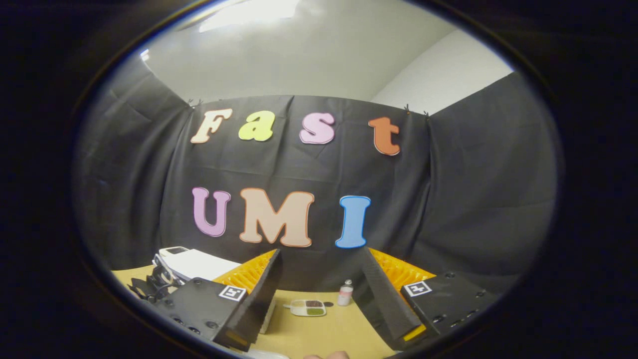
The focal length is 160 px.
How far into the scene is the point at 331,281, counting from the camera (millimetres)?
about 740 mm
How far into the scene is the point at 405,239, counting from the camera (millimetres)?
about 769 mm
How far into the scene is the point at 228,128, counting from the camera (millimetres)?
about 830 mm
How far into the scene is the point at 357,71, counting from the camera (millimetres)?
about 1466 mm
